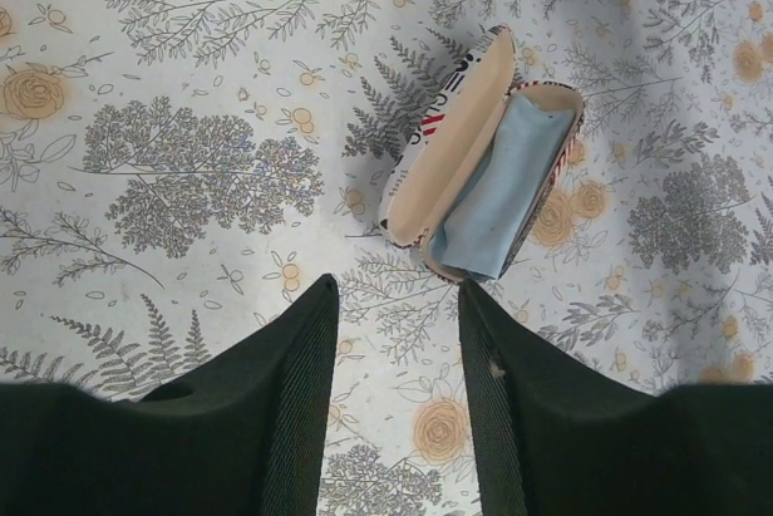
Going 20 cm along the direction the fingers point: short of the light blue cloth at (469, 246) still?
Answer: No
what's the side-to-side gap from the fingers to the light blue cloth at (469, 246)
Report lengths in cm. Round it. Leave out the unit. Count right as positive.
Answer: 4
